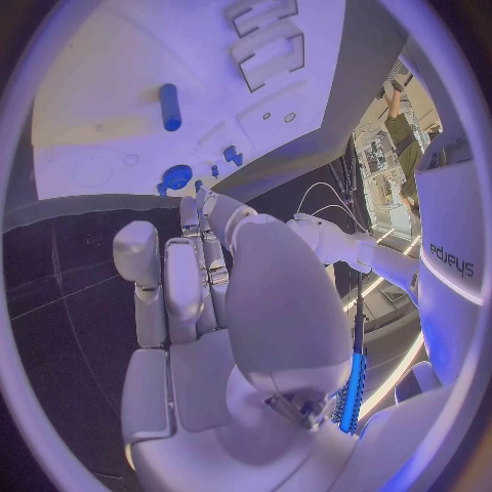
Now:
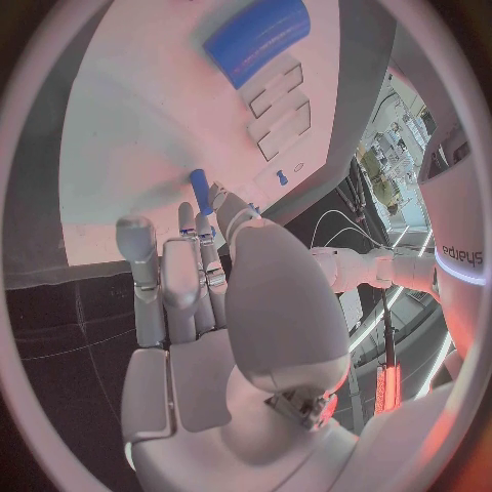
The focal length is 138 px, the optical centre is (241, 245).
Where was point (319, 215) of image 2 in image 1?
[309, 184]
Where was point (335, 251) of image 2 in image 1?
[320, 222]
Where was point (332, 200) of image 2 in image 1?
[324, 174]
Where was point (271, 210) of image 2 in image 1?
[257, 165]
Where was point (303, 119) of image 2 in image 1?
[296, 54]
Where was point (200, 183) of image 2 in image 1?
[169, 101]
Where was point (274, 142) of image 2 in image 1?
[260, 73]
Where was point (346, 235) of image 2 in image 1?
[333, 211]
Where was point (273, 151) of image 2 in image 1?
[258, 82]
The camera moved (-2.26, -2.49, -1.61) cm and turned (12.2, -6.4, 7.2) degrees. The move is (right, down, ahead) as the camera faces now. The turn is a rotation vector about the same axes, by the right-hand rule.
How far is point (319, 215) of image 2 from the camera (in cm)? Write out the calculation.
Same point in image 1: (309, 184)
Lens distortion: too large to triangulate
Depth by eye ≈ 69.1 cm
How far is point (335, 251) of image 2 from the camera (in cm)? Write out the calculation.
Same point in image 1: (320, 222)
Lens distortion: too large to triangulate
Depth by eye ≈ 35.7 cm
